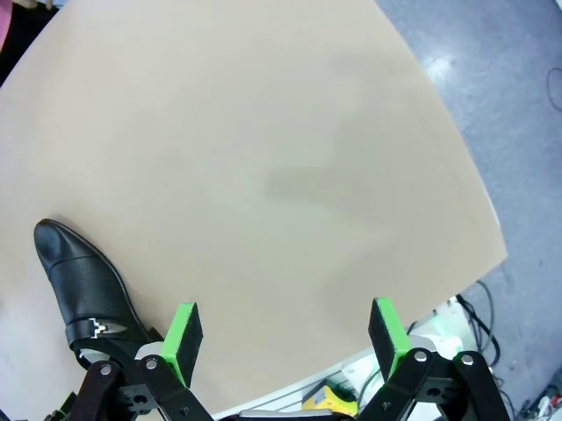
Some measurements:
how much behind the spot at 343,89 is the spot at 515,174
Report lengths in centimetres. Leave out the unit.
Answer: 84.3
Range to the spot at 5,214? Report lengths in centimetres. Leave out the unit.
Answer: 35.5
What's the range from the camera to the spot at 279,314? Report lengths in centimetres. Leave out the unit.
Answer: 36.2
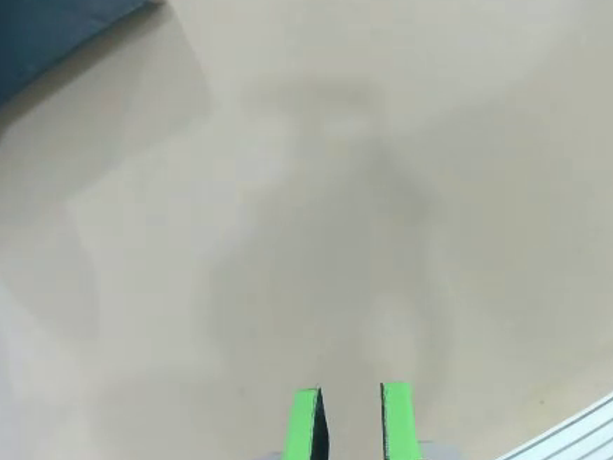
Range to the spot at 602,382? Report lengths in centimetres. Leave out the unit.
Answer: 35.5
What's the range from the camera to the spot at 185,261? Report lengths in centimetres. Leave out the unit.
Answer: 33.2
